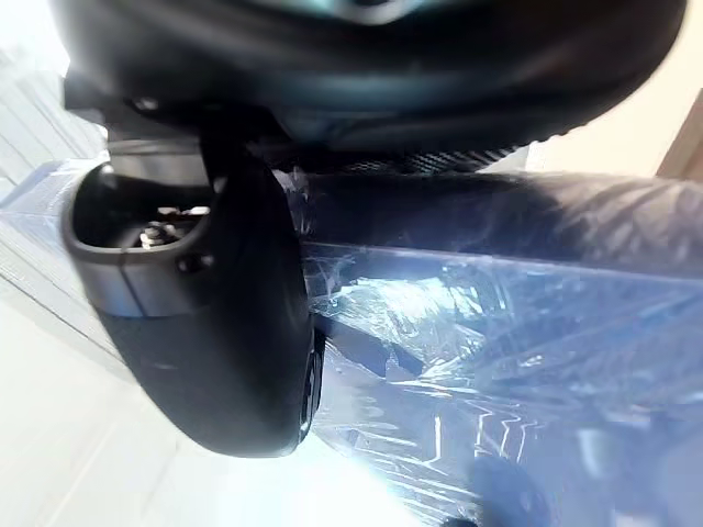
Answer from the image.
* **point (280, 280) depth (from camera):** 6.9 centimeters
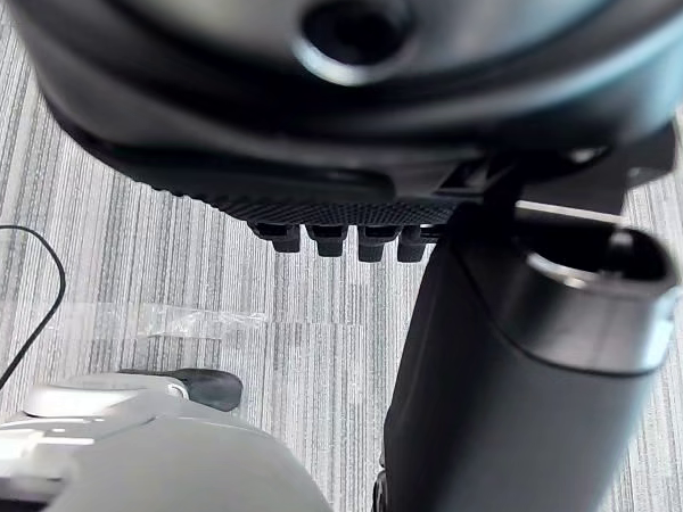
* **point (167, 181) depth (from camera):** 6.4 centimeters
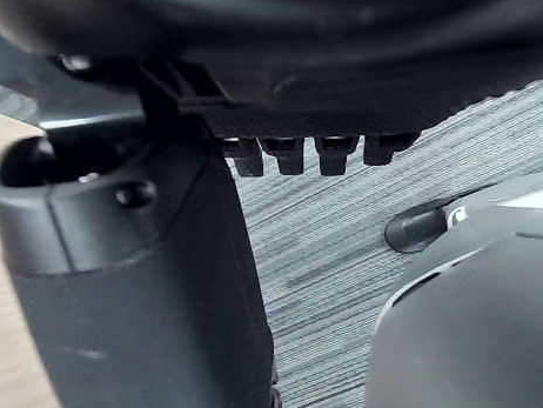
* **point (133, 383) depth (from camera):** 5.2 centimeters
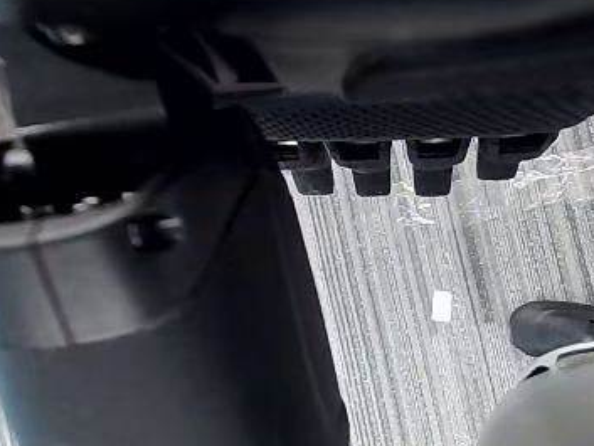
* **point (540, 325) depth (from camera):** 52.4 centimeters
